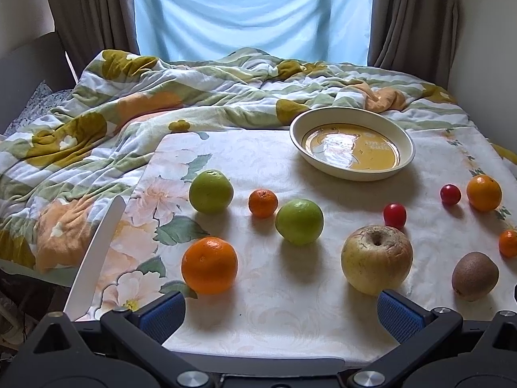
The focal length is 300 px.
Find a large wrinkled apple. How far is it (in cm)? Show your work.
Pixel: (378, 253)
Edge pixels: (342, 271), (411, 245)
Size in pixels = √((411 - 342)² + (271 - 245)²) = 74 px
Real size ≈ 6.9 cm
Distance from the camera = focal length · real size / size in pixels = 300 · 6.9 / 74 = 28.0 cm
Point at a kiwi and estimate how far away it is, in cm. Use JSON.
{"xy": [476, 275], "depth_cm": 26.3}
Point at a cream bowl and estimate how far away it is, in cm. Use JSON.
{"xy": [313, 119], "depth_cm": 49.2}
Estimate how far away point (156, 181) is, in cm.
41.1
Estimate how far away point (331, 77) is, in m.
1.080
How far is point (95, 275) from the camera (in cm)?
28.8
